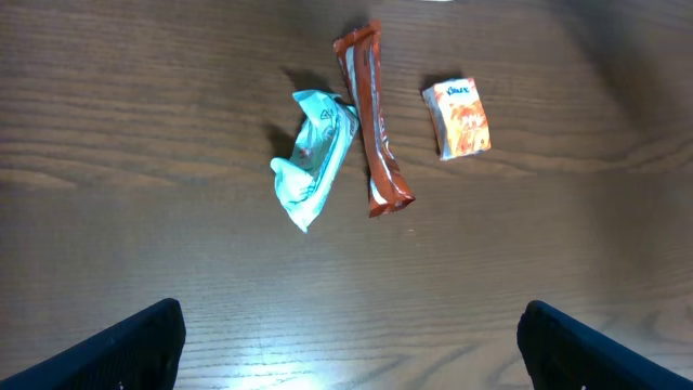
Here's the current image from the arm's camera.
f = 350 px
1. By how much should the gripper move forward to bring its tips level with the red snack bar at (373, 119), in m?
0.248
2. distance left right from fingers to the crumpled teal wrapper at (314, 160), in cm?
left: 2.9
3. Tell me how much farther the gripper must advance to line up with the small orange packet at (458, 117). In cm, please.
26.4
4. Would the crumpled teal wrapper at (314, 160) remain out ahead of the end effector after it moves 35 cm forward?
no
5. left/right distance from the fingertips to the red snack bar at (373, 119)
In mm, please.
right: 22
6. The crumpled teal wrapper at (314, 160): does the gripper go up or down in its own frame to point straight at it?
down
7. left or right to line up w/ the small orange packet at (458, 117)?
right
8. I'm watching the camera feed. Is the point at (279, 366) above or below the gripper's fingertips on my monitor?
below
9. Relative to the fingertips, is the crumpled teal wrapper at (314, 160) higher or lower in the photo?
higher
